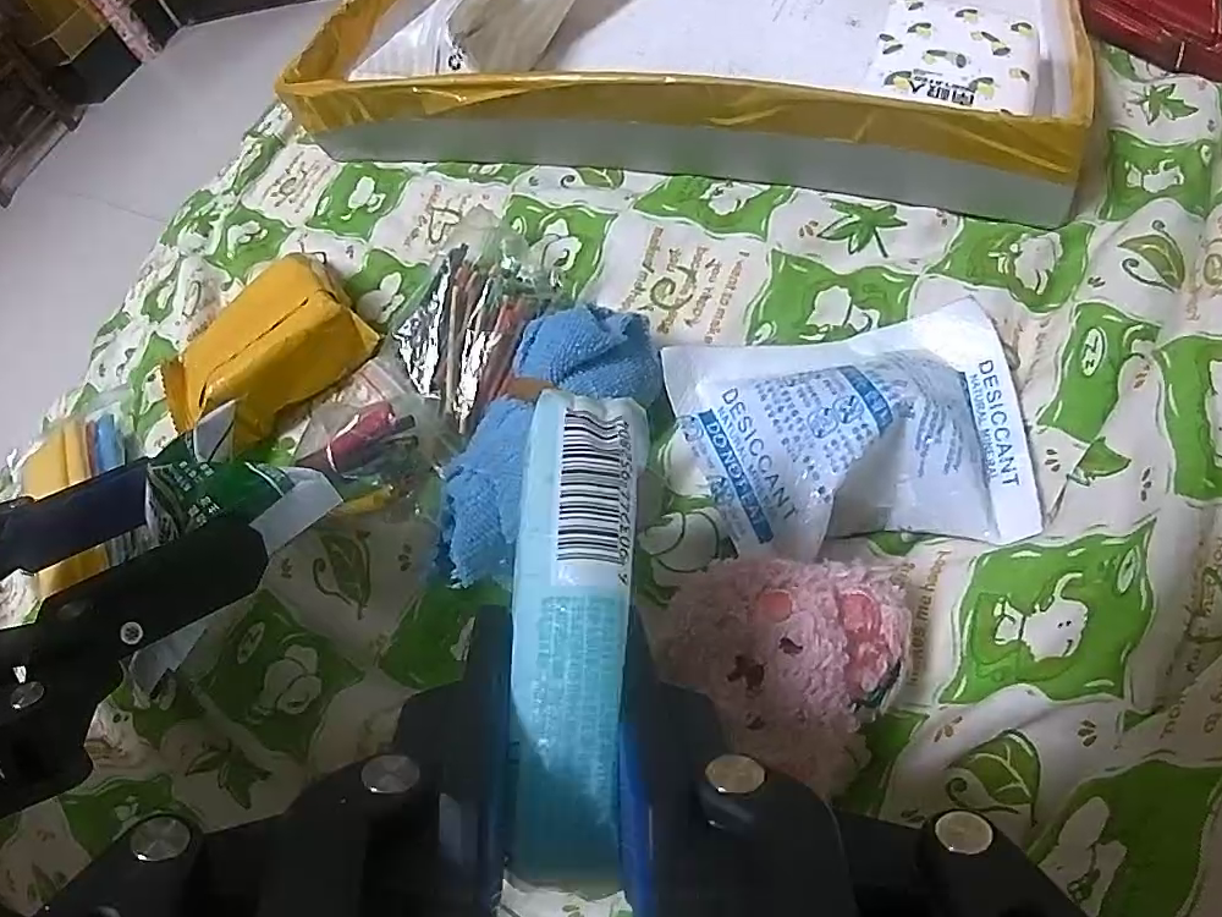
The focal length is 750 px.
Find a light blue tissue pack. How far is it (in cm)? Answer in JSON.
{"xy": [578, 567], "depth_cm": 9.8}
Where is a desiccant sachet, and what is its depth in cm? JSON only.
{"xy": [853, 433], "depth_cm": 15.0}
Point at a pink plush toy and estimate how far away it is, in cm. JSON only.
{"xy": [786, 653], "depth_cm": 12.8}
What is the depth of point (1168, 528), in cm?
10.7
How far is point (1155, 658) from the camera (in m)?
0.103
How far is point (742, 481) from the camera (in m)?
0.166
